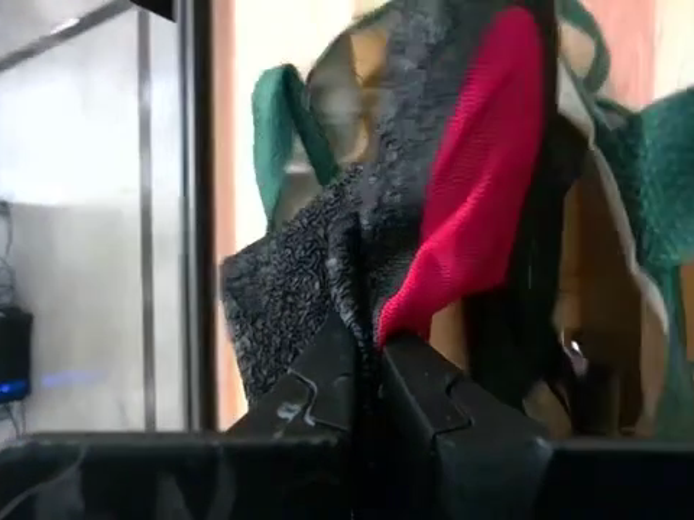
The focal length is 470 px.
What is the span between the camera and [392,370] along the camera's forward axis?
0.079 metres

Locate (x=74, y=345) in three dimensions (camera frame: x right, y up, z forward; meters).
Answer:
(-1.274, -0.403, 2.102)

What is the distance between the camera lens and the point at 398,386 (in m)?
0.075

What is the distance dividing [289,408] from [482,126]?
7.7cm

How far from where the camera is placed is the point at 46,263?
2.226 metres

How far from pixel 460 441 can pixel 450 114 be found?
7.6 cm

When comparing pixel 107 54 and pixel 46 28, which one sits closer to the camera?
pixel 107 54

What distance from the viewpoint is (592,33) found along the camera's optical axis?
0.743 feet

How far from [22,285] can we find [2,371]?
0.455m

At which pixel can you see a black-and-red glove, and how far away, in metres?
(434, 202), 0.112 metres

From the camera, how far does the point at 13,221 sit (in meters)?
2.424

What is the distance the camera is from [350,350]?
0.085 metres

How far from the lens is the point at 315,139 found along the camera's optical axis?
0.500ft

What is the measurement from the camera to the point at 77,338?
6.845 ft

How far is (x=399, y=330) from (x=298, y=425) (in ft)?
0.128

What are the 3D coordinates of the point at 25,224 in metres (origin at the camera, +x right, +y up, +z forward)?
(-1.693, 0.186, 2.353)

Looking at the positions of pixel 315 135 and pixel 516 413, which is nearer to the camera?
pixel 516 413

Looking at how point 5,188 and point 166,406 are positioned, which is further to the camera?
point 5,188
